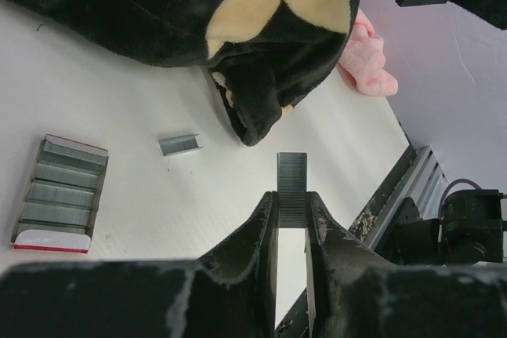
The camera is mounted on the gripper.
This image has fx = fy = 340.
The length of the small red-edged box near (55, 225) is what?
71 mm.
